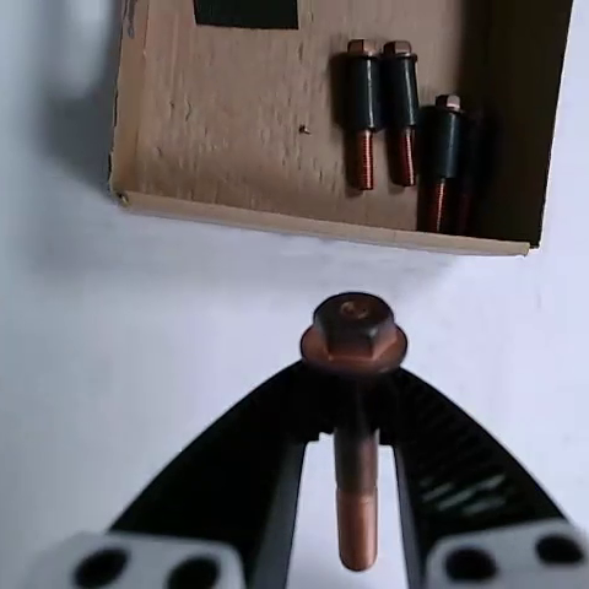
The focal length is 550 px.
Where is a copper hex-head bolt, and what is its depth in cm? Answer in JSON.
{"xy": [362, 119], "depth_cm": 28.8}
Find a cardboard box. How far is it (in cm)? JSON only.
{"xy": [215, 101], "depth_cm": 27.7}
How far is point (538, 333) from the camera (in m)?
0.353
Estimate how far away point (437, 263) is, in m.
0.326
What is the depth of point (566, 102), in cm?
35.7
